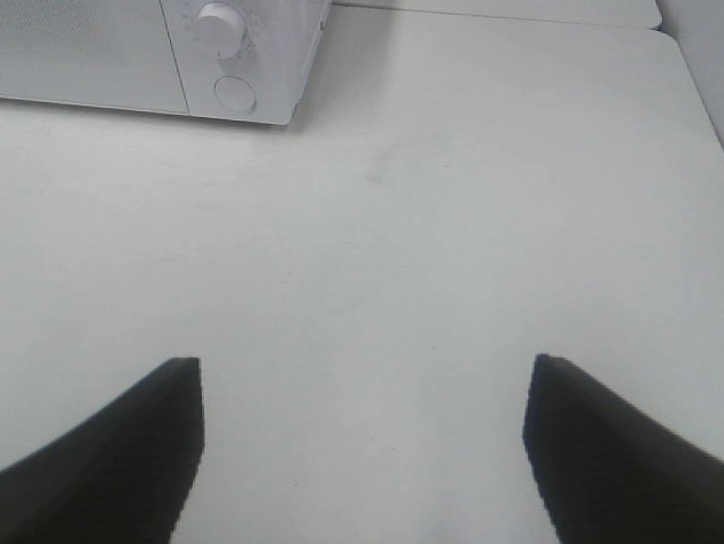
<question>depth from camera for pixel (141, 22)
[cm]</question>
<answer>About 45.0 centimeters from the camera.</answer>
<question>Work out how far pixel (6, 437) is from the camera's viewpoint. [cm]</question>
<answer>Estimated at 35.9 centimeters.</answer>
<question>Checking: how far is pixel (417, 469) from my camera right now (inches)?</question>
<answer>I'd say 13.8 inches.</answer>
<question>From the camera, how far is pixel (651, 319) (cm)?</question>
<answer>Looks like 41.7 centimeters.</answer>
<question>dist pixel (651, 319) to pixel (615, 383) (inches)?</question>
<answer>About 2.6 inches apart.</answer>
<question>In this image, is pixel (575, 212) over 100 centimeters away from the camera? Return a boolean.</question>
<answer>False</answer>
